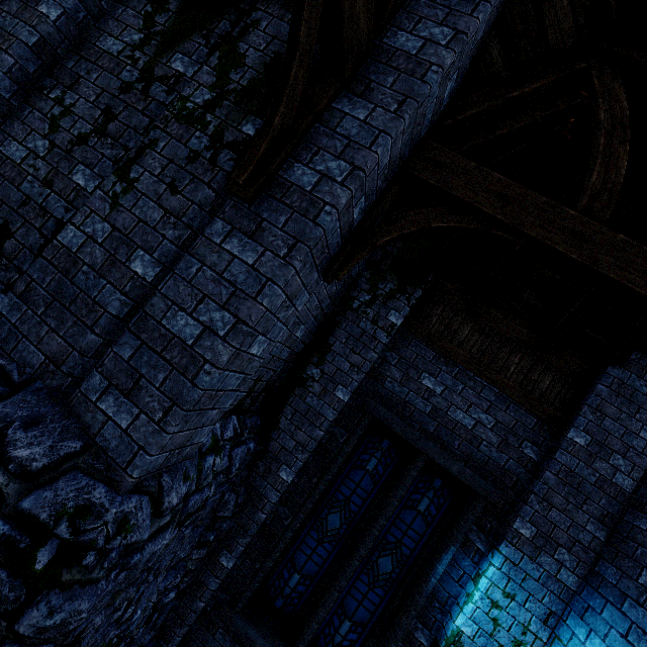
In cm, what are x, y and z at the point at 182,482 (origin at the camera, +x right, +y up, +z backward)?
(-123, -139, -281)

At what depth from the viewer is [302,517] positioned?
496cm

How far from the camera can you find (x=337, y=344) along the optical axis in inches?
208

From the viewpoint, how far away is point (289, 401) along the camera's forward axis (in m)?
5.18

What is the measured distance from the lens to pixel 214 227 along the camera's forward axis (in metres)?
2.57

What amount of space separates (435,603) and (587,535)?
228 centimetres

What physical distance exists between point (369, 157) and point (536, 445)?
4857mm

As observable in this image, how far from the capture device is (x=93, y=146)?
129 inches

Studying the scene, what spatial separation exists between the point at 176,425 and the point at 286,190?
76.6 inches

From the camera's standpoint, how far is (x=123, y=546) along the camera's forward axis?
7.54ft

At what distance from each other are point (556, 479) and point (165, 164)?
6065 mm

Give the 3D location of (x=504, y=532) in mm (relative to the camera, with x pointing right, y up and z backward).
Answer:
(2564, -2949, -4570)

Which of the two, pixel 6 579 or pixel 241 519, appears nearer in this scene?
pixel 6 579

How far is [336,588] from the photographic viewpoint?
15.4ft

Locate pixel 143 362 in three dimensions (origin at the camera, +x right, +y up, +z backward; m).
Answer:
(-1.34, -0.29, -2.40)

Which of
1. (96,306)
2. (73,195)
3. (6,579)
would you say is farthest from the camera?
(73,195)

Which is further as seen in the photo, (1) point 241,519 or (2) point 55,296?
(1) point 241,519

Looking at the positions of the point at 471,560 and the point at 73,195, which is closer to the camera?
the point at 73,195

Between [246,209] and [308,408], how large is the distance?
135 inches

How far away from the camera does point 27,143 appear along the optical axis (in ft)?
11.1

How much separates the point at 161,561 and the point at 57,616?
4.86 feet

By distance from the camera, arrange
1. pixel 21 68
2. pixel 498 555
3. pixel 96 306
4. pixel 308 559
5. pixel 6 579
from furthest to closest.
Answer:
pixel 308 559 → pixel 498 555 → pixel 21 68 → pixel 96 306 → pixel 6 579

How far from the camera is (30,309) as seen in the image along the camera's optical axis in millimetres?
2613
